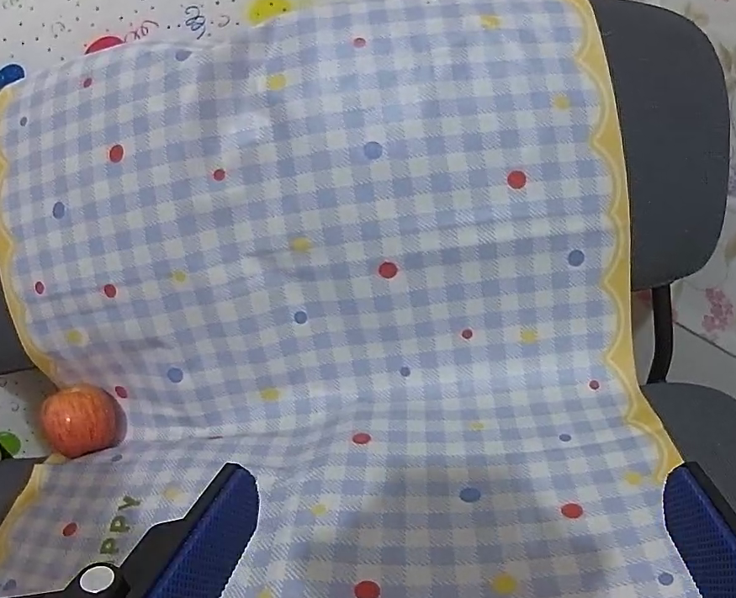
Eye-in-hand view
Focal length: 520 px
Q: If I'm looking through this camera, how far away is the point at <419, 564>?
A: 11 inches.
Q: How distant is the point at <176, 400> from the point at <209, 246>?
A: 6 inches.
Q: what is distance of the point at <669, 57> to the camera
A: 14 inches.
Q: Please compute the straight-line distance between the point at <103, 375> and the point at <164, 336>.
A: 4 inches.
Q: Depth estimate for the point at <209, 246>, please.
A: 16 inches.
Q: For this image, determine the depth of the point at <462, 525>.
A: 12 inches.
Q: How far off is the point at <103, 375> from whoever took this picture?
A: 18 inches.
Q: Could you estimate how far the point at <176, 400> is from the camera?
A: 18 inches.
